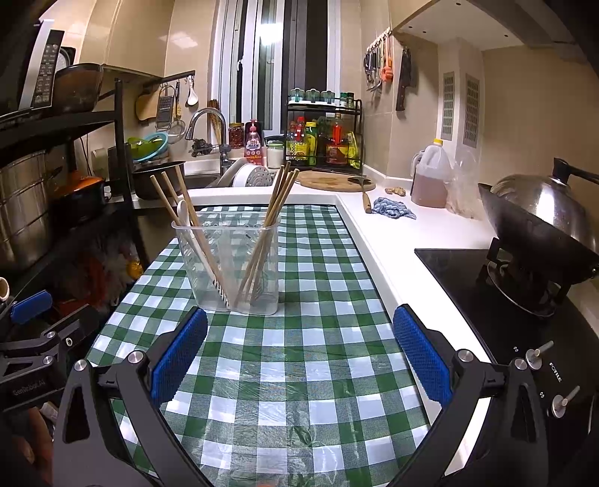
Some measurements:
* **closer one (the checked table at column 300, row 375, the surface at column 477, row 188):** the checked table at column 300, row 375
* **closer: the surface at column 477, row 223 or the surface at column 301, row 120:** the surface at column 477, row 223
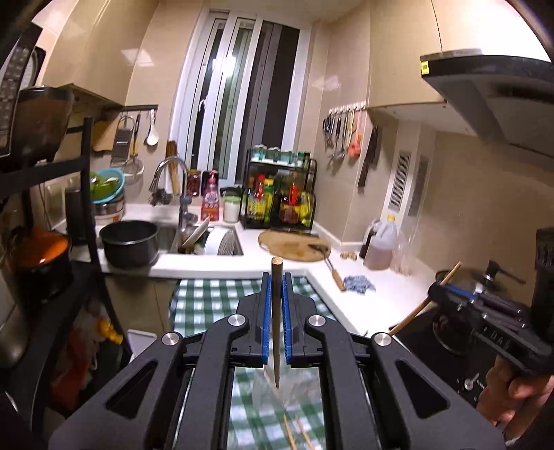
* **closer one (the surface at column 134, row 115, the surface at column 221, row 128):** the surface at column 134, row 115
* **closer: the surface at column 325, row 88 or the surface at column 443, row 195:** the surface at column 443, row 195
